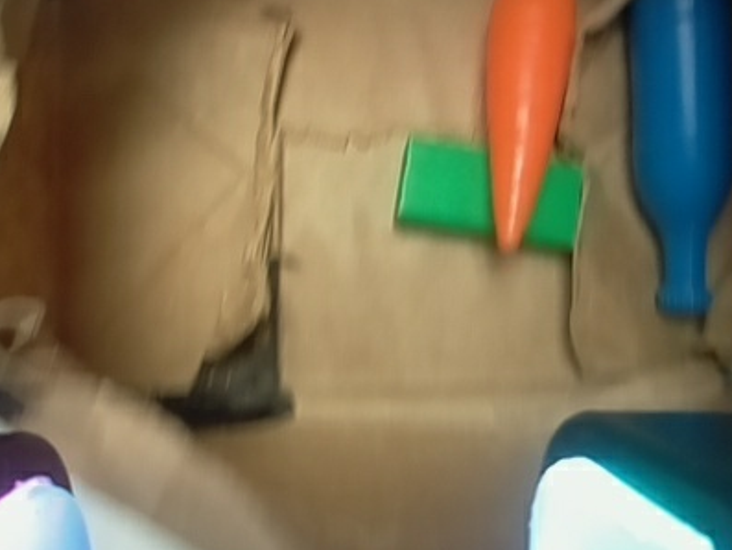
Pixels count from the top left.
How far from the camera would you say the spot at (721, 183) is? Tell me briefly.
Estimated at 211 mm.
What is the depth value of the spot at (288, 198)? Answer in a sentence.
The camera is 226 mm from the spot at (288, 198).
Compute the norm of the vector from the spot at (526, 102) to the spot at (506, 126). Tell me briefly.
Just about 10 mm.
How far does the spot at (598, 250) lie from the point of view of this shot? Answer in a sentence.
I'd estimate 228 mm.
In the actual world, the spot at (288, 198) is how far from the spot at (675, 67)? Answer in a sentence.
I'd say 140 mm.
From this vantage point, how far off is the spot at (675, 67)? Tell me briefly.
Maybe 210 mm.
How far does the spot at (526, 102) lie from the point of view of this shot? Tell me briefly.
Roughly 204 mm from the viewpoint.
